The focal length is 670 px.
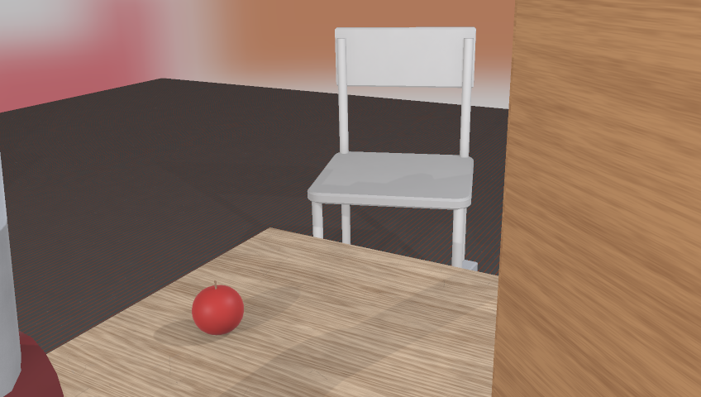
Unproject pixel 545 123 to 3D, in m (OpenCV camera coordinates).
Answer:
(0.138, -0.053, 0.474)

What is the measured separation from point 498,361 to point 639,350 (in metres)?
0.186

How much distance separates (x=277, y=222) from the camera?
2.833 m

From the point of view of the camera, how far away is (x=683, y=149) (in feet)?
1.173

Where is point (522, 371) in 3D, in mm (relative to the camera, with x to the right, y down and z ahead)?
(141, 142, 547)

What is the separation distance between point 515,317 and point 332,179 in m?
1.361

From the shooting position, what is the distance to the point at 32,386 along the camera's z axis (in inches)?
17.73

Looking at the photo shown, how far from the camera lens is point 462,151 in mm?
2063

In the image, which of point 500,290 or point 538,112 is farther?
point 500,290

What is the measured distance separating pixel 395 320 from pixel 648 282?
17.46 inches

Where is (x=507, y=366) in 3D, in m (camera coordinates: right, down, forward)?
(0.134, 0.143, 0.570)

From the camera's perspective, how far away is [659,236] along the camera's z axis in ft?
1.255

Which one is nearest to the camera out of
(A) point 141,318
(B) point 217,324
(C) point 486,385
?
(C) point 486,385

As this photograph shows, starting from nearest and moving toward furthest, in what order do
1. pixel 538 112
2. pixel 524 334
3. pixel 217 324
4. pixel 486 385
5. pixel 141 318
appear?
pixel 538 112 < pixel 524 334 < pixel 486 385 < pixel 217 324 < pixel 141 318

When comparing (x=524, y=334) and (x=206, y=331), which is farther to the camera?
(x=206, y=331)

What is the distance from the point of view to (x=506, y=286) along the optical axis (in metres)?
0.555

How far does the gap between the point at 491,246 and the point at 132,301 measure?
1.312 m

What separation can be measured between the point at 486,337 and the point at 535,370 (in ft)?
0.795

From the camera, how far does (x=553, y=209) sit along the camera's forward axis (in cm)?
47.7

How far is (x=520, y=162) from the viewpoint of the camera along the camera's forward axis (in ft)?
1.676

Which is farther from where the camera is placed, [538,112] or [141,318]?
[141,318]

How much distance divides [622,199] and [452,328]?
414 mm

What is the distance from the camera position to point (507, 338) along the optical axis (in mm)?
565
